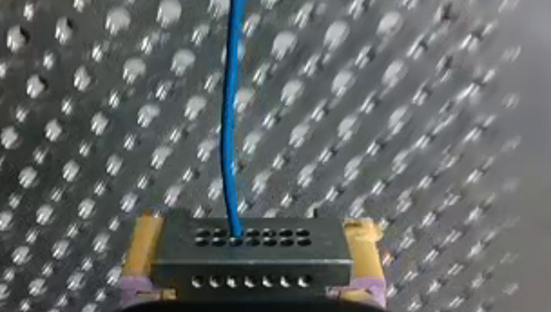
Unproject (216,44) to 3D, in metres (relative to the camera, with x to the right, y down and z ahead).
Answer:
(-0.023, -0.043, 0.210)

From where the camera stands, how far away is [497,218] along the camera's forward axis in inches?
9.70

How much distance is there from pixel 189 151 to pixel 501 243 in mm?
146

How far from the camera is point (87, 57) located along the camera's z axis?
0.21 m

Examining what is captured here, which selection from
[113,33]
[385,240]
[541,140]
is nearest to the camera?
[113,33]

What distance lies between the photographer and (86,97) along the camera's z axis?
0.22m

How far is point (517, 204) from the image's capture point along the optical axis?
243 mm

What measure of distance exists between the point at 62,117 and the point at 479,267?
19.8cm

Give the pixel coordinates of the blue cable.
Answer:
[232,107]

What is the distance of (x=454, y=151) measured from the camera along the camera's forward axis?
0.23 m

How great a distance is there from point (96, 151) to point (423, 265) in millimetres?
157

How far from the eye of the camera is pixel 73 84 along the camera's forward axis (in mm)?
216

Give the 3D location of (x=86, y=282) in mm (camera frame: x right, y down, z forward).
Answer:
(-93, 62, 263)

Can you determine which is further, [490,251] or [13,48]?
[490,251]

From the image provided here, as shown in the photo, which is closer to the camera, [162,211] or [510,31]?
[510,31]

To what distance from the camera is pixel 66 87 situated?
21.7 centimetres

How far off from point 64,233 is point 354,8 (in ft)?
0.53

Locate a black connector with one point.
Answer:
(252, 254)

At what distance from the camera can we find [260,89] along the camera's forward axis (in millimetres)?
218
